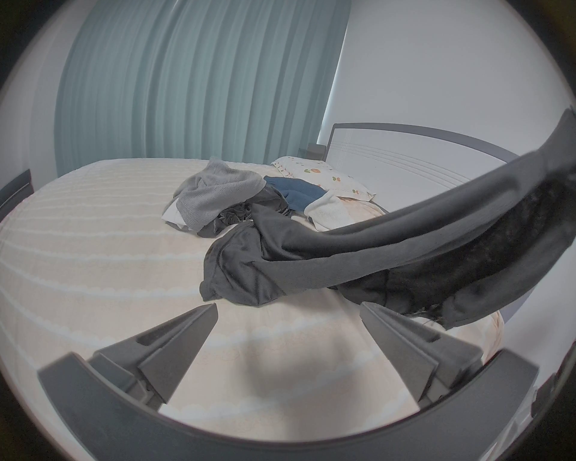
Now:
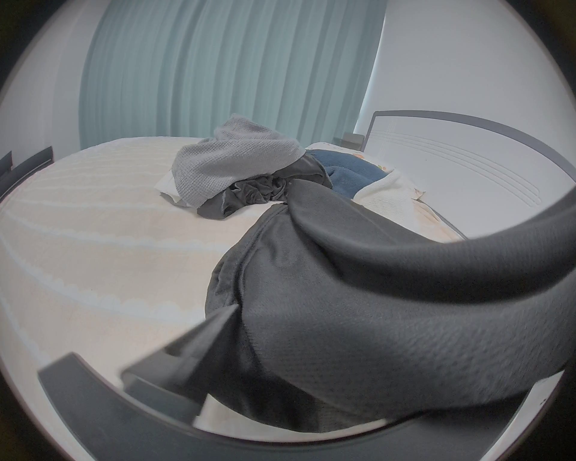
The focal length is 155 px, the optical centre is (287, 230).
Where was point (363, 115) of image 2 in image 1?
[324, 127]
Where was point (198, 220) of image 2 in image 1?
[199, 239]
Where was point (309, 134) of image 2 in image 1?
[277, 146]
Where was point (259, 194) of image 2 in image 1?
[236, 217]
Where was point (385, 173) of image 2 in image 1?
[324, 192]
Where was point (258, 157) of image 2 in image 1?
[233, 194]
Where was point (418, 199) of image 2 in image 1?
[370, 200]
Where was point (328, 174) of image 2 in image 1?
[284, 196]
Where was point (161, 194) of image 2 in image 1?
[167, 222]
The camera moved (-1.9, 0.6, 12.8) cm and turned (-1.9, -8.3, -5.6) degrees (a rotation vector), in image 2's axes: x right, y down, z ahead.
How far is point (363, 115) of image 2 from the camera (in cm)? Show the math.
In image 1: (324, 127)
Lens distortion: too large to triangulate
Depth by eye ≈ 108.7 cm
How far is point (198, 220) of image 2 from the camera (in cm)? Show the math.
In image 1: (199, 239)
Lens distortion: too large to triangulate
Depth by eye ≈ 18.6 cm
